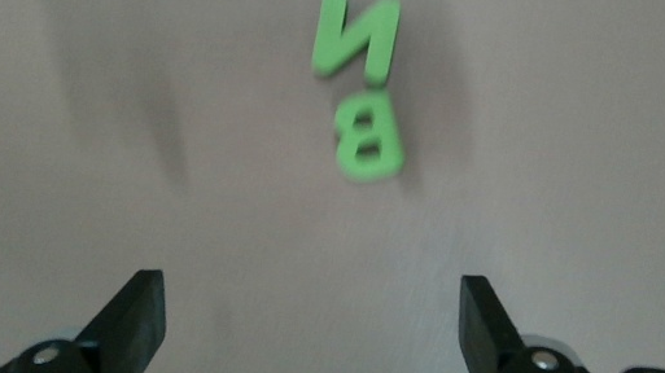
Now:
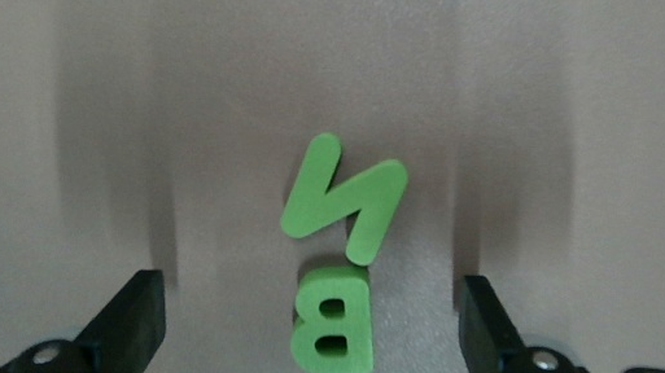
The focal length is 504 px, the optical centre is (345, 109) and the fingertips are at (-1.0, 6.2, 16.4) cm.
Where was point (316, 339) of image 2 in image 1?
[356, 150]
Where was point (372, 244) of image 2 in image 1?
[384, 60]
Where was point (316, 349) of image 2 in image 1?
[357, 159]
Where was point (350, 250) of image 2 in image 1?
[368, 69]
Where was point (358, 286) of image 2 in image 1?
[380, 97]
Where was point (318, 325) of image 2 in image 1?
[355, 137]
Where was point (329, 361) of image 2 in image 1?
[369, 167]
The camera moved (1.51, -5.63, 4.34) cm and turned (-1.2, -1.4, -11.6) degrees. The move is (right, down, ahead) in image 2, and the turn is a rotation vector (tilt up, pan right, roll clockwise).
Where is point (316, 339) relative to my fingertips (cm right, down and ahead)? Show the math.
Match in image 1: (356, 150)
Lens distortion: small
Without the rotation = (356, 150) rotated by (1.2, 1.4, 11.6) degrees = (361, 142)
Parallax in y = 142 - 339 = -197 px
Pixels from centre = 142 - 109 = 33 px
Depth = (focal length · move down - pixels from centre · move ahead) / parallax = (504 · (-5.63) - 33 · 4.34) / (-197) = (-2837.52 - 143.22) / (-197) = -2980.74 / (-197) = 15.1 cm
Right of the camera = (x - centre x) · depth / focal length = (316 - 345) · 15.1 / 504 = -0.9 cm
Down from the camera = (y - centre y) · depth / focal length = (339 - 109) · 15.1 / 504 = 6.9 cm
Offset = (right, down, depth) - fingertips = (-0.9, 6.9, 15.1) - (-1.0, 6.2, 16.4) = (0.1, 0.7, -1.3) cm
If I closed now, would that point be between the fingertips? yes
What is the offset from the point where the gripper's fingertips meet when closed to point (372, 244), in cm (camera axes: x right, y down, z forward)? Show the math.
Match in image 1: (384, 60)
Lens distortion: small
Without the rotation = (384, 60) rotated by (1.2, 1.4, 11.6) degrees = (407, 59)
Parallax in y = 59 - 244 = -185 px
Pixels from centre = 59 - 109 = -50 px
Depth = (focal length · move down - pixels from centre · move ahead) / parallax = (504 · (-5.63) - (-50) · 4.34) / (-185) = (-2837.52 - (-217)) / (-185) = -2620.52 / (-185) = 14.2 cm
Right of the camera = (x - centre x) · depth / focal length = (372 - 345) · 14.2 / 504 = 0.8 cm
Down from the camera = (y - centre y) · depth / focal length = (244 - 109) · 14.2 / 504 = 3.8 cm
Offset = (right, down, depth) - fingertips = (0.8, 3.8, 14.2) - (-1.0, 6.2, 16.4) = (1.8, -2.4, -2.2) cm
If I closed now, would that point be between the fingertips? no
